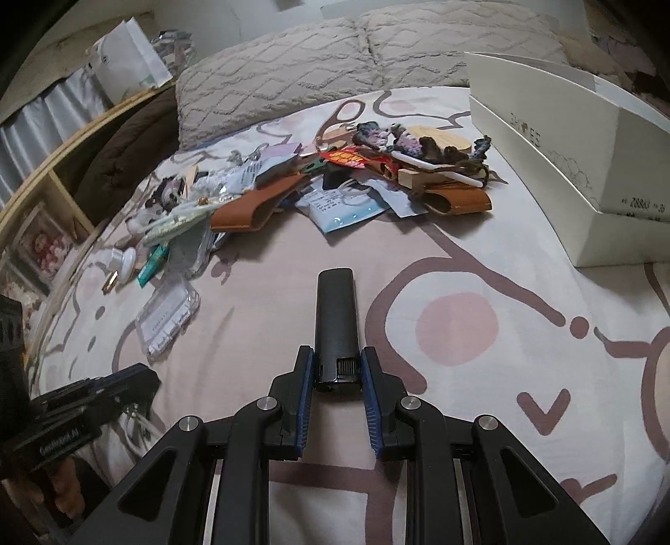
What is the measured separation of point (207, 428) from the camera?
0.068 m

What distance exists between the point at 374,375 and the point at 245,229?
15.3 cm

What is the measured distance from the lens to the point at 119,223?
1.257ft

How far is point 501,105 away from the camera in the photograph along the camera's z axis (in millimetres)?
181

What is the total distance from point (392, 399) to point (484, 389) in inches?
2.07

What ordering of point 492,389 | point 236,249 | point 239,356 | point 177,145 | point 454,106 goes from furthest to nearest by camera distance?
point 177,145 > point 454,106 > point 236,249 > point 239,356 > point 492,389

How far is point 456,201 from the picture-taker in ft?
0.500

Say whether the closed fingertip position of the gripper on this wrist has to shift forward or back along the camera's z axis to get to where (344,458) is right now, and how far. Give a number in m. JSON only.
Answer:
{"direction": "back", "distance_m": 0.032}

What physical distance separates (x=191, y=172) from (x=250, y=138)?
0.157 meters

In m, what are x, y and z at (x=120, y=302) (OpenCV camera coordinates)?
(-0.272, 0.018, 0.239)

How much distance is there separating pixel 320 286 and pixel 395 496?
118 mm

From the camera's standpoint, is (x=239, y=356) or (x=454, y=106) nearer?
(x=239, y=356)

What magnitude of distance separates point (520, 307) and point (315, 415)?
0.123 meters

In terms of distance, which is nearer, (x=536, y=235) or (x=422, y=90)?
(x=536, y=235)

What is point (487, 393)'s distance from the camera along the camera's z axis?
9.7cm

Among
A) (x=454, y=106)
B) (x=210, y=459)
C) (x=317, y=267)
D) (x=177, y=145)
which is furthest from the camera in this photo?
(x=177, y=145)

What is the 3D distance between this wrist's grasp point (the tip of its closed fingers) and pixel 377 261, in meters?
0.071

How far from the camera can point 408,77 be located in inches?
19.64

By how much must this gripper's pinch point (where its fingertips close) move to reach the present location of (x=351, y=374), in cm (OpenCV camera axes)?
(0.5, 0.2, -1.8)

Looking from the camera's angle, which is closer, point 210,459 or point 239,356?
point 210,459

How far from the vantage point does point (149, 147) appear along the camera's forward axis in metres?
0.544

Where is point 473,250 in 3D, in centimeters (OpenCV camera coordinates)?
(8.9, -2.5, 15.1)

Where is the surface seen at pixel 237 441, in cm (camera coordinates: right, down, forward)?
(-2.8, 4.3, 5.9)

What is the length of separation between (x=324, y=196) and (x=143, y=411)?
0.768 feet

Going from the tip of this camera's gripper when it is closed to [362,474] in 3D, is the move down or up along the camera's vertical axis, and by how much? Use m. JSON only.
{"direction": "down", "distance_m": 0.044}

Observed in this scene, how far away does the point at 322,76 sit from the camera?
1.721 ft

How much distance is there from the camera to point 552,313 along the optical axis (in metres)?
0.106
